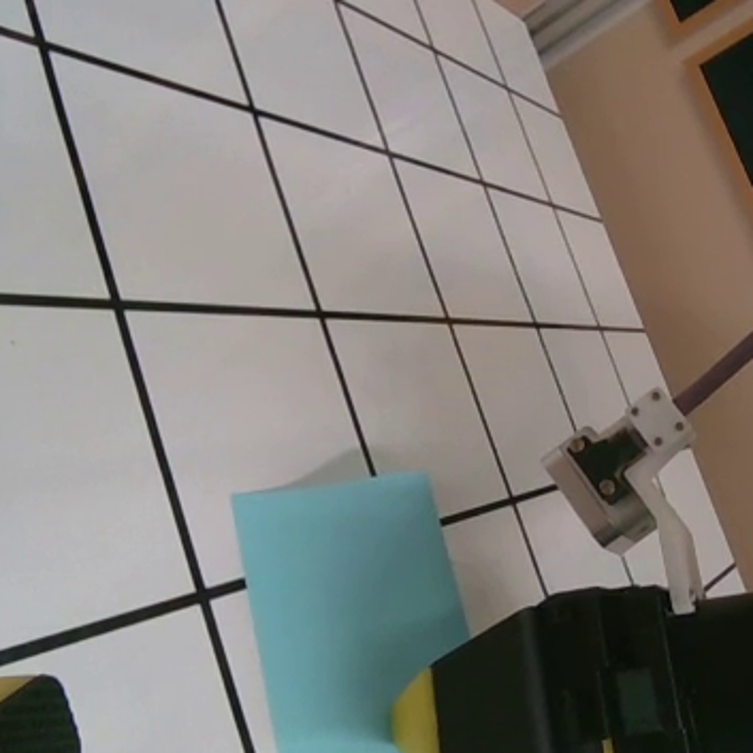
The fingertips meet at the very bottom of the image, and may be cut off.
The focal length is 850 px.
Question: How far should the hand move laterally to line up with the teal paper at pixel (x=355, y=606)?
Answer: It's 0.044 metres to the left.

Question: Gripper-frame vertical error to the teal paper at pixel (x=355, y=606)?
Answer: Move the gripper 0.134 metres down.

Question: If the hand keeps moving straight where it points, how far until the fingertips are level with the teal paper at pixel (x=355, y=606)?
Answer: Around 0.181 metres forward.

